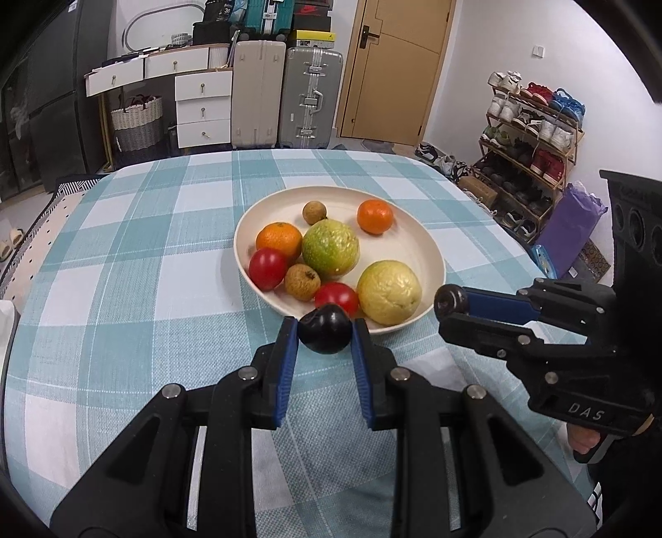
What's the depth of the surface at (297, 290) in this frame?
Approximately 0.205 meters.
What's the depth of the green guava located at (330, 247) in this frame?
Approximately 0.210 meters.
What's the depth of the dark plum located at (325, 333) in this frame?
Approximately 0.109 meters.
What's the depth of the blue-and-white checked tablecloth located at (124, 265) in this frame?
Approximately 0.216 meters.
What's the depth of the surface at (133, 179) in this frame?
Approximately 0.346 meters.
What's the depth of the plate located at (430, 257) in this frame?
Approximately 0.265 meters.
